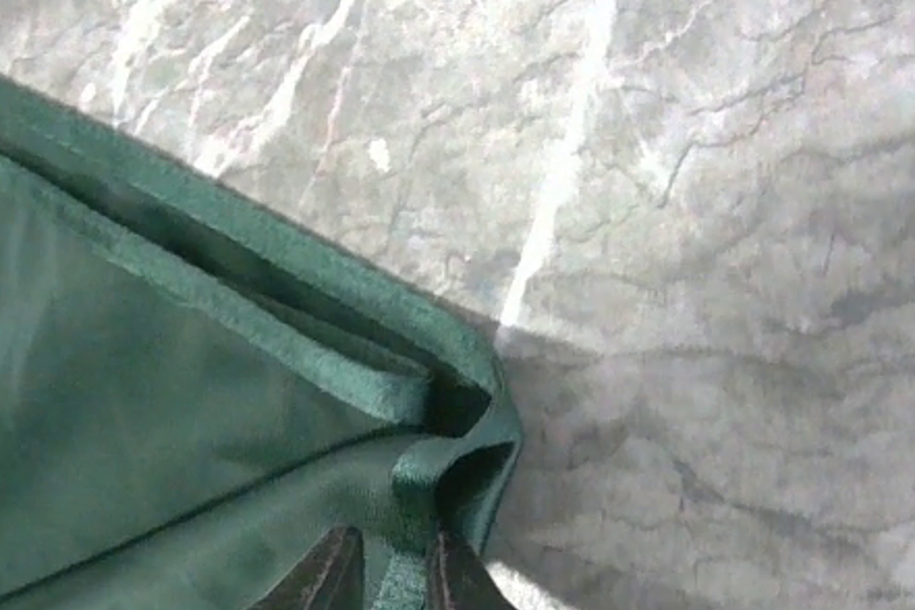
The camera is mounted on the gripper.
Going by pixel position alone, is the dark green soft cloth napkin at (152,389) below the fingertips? No.
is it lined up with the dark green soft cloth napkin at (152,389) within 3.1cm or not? No.
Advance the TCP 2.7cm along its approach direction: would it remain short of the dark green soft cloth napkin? Yes.
